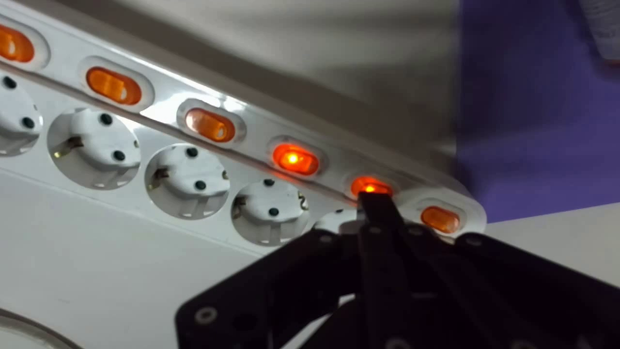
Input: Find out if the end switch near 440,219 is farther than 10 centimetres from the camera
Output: Yes
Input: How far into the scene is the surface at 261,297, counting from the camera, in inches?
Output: I'd estimate 4 inches.
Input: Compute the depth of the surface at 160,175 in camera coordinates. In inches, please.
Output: Maybe 7 inches.
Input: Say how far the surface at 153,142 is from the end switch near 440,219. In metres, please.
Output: 0.15 metres or so.
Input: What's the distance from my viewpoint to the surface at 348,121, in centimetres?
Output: I'd say 20 centimetres.
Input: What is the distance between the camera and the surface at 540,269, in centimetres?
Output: Maybe 11 centimetres.
